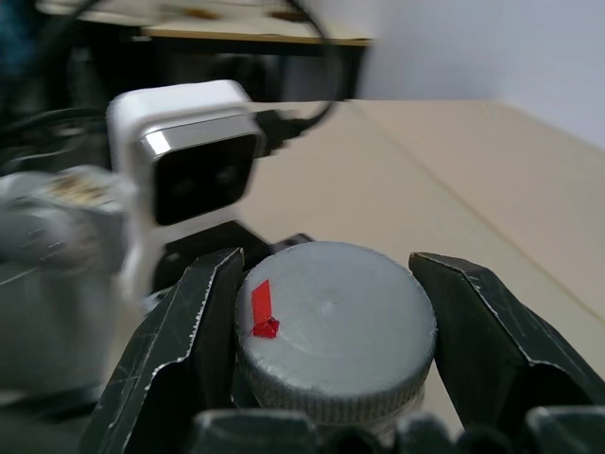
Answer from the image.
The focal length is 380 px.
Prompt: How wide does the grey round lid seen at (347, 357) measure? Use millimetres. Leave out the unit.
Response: 42

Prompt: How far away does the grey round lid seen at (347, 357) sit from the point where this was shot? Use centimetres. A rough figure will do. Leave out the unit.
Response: 7

